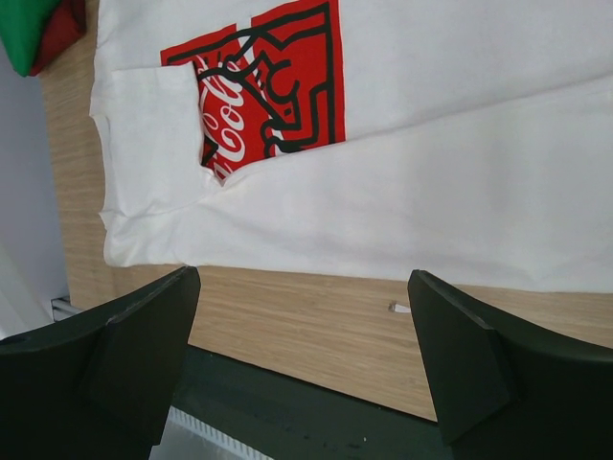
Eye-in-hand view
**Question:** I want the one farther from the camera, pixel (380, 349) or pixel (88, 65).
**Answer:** Pixel (88, 65).

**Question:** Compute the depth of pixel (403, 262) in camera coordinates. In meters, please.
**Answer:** Roughly 0.307 m.

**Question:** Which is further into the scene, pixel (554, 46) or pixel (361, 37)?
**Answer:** Pixel (361, 37).

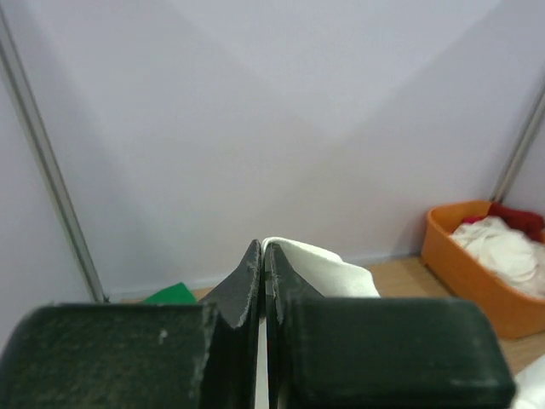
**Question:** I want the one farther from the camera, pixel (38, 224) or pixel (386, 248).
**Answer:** Pixel (386, 248).

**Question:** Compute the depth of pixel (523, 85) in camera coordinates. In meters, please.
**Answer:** Roughly 0.852 m.

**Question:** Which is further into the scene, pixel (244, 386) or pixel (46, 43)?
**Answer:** Pixel (46, 43).

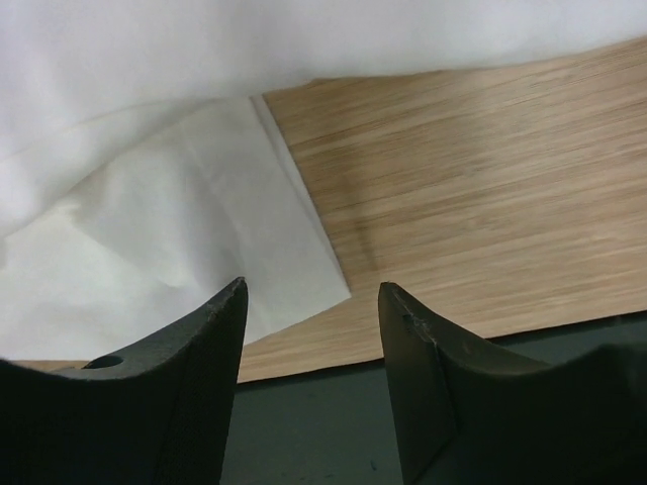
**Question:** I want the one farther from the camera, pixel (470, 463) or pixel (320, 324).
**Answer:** Pixel (320, 324).

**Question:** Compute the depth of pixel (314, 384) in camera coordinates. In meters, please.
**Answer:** Roughly 0.183 m.

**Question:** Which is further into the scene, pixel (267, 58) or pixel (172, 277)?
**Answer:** Pixel (172, 277).

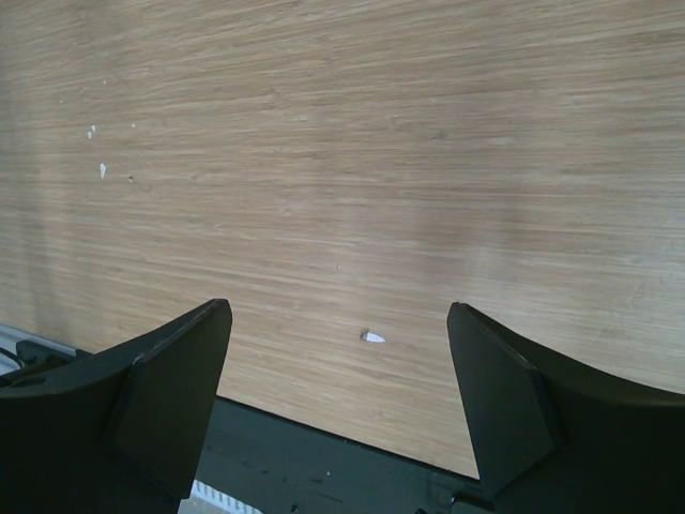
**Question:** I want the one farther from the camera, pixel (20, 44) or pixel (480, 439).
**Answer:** Pixel (20, 44).

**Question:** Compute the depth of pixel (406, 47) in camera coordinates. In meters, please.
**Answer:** Roughly 0.279 m.

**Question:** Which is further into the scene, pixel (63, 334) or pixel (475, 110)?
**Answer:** Pixel (63, 334).

